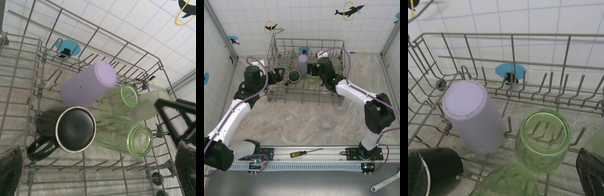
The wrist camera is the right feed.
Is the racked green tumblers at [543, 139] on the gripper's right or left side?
right

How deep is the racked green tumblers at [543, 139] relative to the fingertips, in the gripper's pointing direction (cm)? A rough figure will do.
9 centimeters

